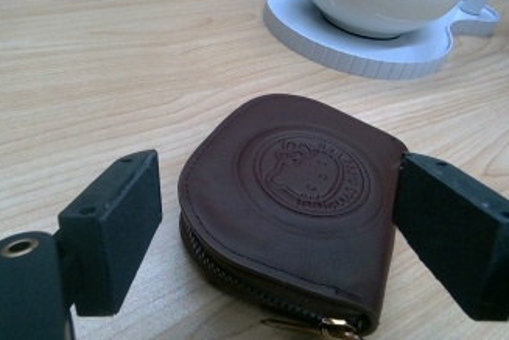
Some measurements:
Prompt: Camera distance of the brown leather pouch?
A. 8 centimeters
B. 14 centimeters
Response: B

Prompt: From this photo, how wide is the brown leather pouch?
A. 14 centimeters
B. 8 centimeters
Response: B

